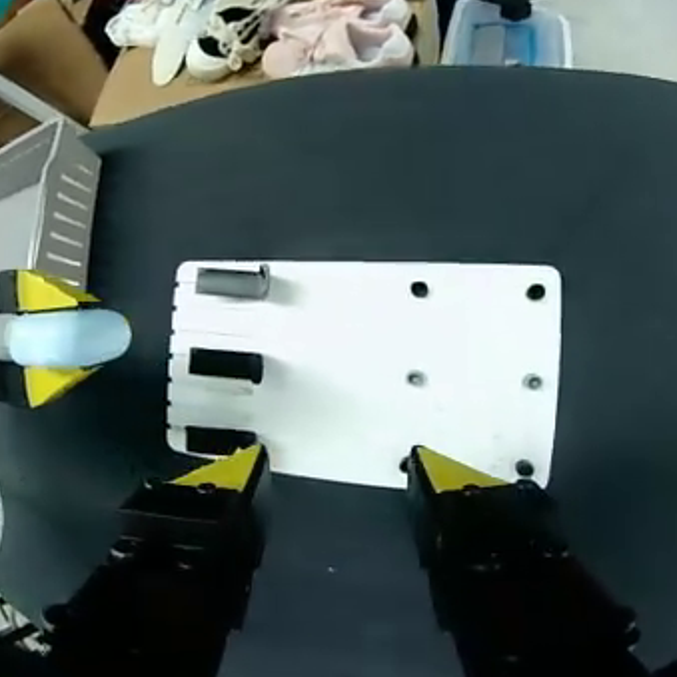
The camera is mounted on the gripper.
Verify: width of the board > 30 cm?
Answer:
no
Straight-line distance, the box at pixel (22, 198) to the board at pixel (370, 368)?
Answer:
About 50.5 cm, straight-line.
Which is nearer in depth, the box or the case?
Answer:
The case is closer.
